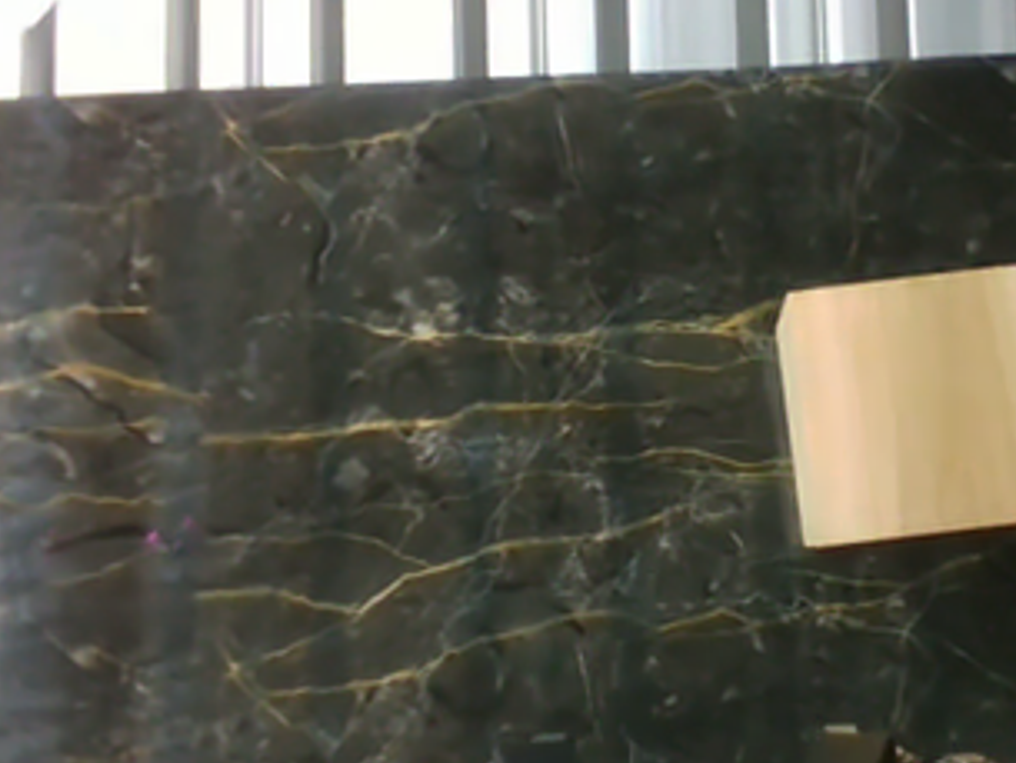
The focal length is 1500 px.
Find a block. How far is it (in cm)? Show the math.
Pixel: (927, 458)
Edge pixels: (903, 280), (936, 531)
Span in pixels = sqrt((936 - 903)**2 + (531 - 280)**2) = 253 px
Actual span ~ 5.9 cm
Depth = focal length * actual span / span in pixels = 1500 * 5.9 / 253 = 35.0 cm
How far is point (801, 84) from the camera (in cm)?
42.0
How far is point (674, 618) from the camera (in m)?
0.399
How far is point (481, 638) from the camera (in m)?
0.398
